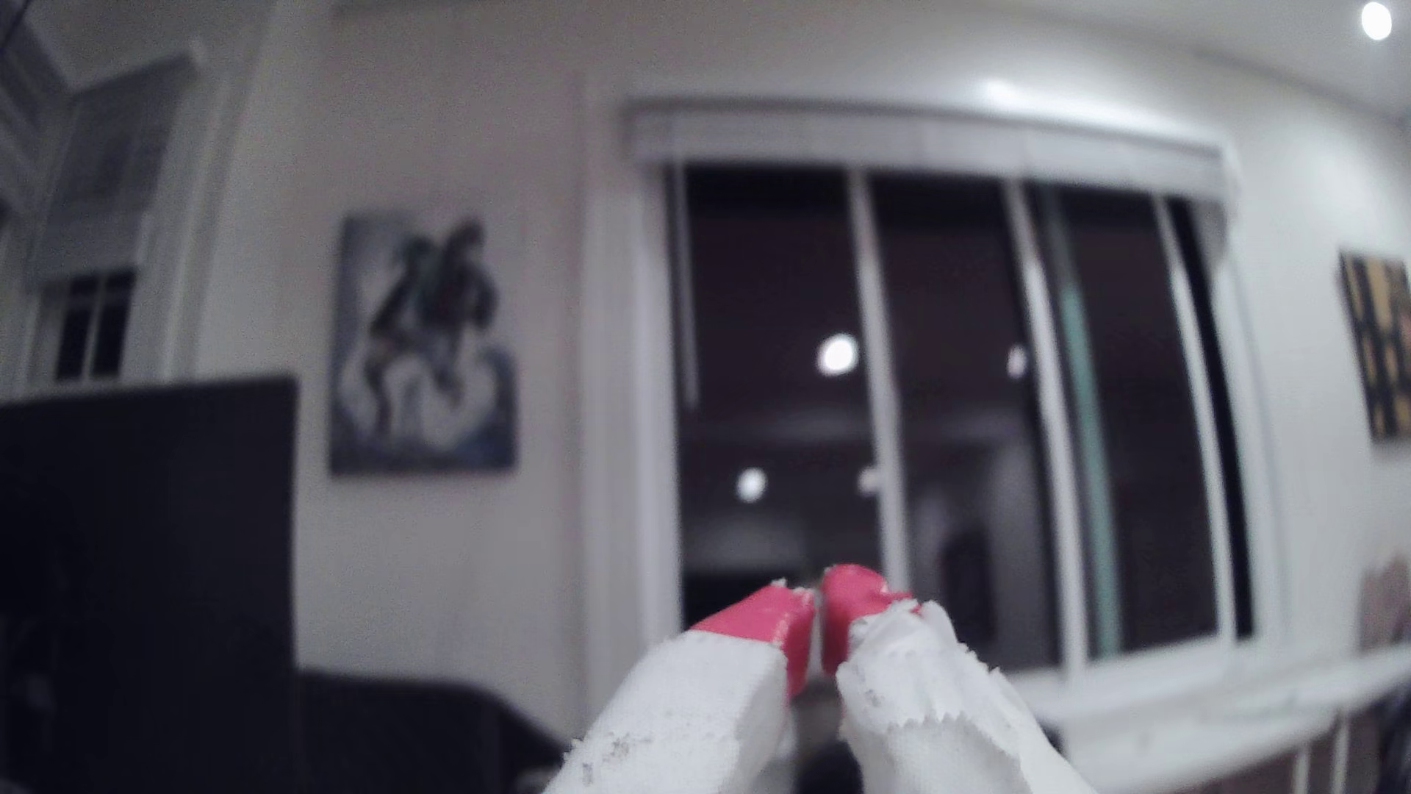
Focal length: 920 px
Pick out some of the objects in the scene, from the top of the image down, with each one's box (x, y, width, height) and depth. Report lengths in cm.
1. white window blind: [28, 57, 166, 226]; 84.5 cm
2. white framed window: [583, 85, 710, 638]; 84.3 cm
3. white window blind: [628, 100, 600, 101]; 95.3 cm
4. white framed window: [669, 165, 583, 509]; 95.8 cm
5. framed horse painting: [329, 212, 188, 261]; 85.8 cm
6. black and gold painting: [1341, 252, 70, 188]; 105.1 cm
7. white framed window: [30, 269, 107, 118]; 81.8 cm
8. black monitor: [0, 379, 297, 415]; 39.3 cm

